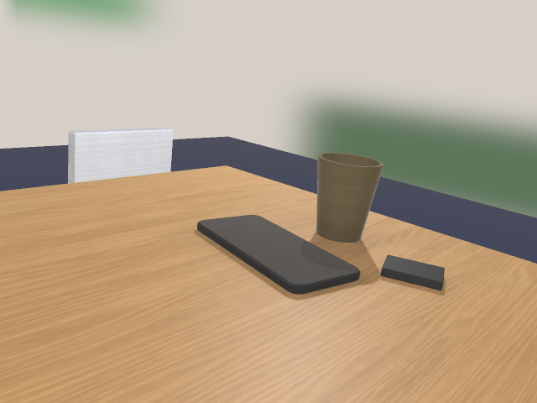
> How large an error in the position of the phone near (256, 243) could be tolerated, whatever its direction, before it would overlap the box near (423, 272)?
about 2.1cm
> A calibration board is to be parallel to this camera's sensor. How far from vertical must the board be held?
about 16 deg
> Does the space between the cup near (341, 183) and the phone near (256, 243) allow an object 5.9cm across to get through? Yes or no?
no
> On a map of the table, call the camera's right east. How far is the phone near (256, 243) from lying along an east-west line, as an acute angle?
about 53 deg
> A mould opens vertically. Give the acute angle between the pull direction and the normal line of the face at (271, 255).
about 0 deg
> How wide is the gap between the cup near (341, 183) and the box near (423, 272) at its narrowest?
about 4.9cm
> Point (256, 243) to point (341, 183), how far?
about 10.1cm
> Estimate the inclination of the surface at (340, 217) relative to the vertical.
about 7 deg
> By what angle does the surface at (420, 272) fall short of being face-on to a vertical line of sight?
about 1 deg
